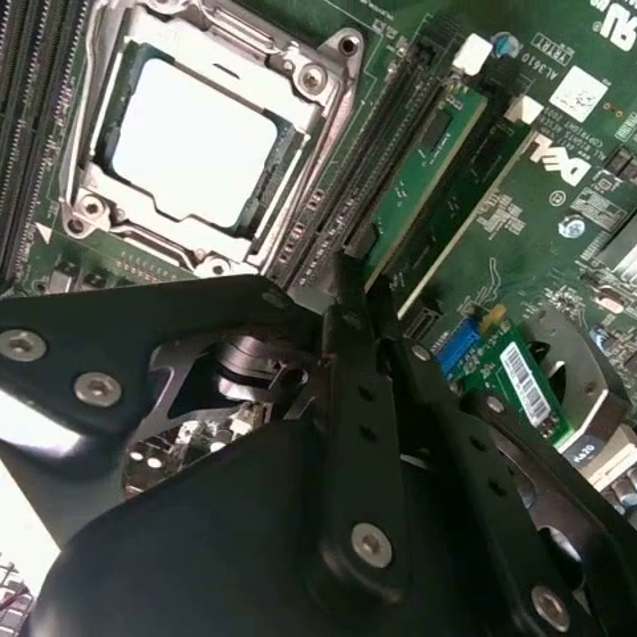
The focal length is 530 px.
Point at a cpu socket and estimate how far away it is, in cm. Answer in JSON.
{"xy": [212, 118], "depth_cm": 15.7}
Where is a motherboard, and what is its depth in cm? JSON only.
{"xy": [504, 212], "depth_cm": 17.4}
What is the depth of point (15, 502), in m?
0.069
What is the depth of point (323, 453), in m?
0.079
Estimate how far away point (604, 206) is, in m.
0.172
